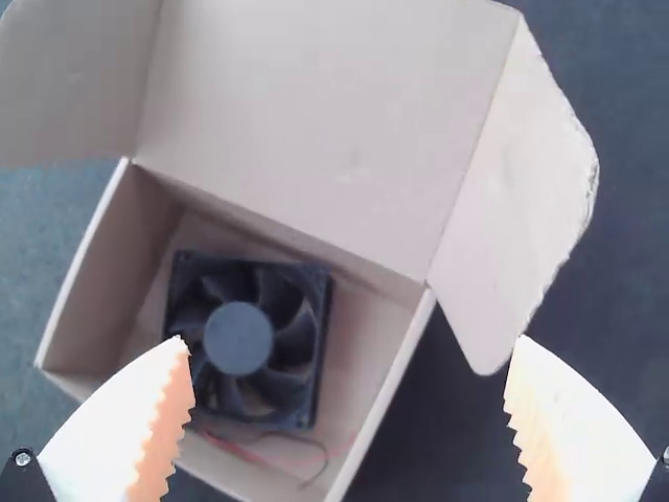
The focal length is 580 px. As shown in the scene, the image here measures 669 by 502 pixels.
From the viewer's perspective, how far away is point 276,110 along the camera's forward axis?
246 millimetres

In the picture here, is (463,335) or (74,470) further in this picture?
(463,335)

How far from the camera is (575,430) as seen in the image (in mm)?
103

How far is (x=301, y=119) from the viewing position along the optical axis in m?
0.245

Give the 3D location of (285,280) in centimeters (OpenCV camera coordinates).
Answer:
(-3.2, 1.0, 32.7)

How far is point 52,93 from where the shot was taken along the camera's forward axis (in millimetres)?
205

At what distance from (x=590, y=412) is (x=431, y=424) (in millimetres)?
230

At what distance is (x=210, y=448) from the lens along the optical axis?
0.318 m

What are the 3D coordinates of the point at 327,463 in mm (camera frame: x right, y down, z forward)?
(-9, 120, 326)

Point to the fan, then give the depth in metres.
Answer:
(249, 343), 0.311 metres

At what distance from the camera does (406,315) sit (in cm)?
33.9

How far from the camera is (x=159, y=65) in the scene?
0.832 ft

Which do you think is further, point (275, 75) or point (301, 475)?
point (301, 475)

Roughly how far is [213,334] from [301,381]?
0.056 metres

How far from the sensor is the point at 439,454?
0.323 metres

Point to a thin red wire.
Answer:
(244, 453)

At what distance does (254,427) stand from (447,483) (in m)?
0.120

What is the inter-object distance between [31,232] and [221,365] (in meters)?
0.194

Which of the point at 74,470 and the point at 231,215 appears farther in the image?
the point at 231,215
